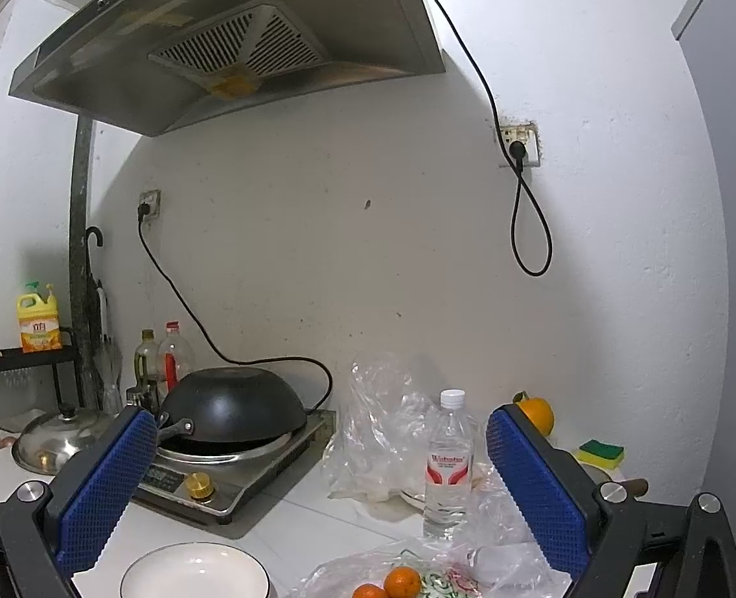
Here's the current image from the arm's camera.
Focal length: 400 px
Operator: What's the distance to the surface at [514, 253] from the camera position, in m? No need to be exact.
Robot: 0.76 m
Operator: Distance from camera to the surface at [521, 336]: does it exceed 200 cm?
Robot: No
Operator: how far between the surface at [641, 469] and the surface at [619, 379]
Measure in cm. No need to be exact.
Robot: 23 cm
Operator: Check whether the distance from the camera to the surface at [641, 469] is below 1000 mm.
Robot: Yes
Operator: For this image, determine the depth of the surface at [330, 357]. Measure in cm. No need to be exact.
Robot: 89 cm
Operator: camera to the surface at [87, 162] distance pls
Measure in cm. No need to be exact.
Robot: 106 cm
